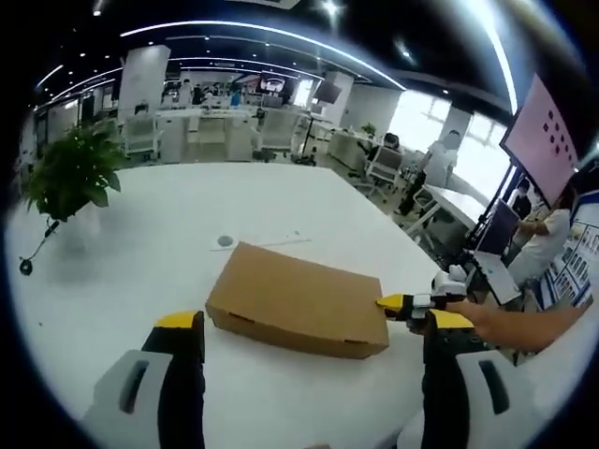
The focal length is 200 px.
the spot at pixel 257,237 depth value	535 mm.
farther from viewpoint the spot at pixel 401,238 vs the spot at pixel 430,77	The spot at pixel 430,77.
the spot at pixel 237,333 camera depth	299 mm.
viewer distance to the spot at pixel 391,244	689 mm.
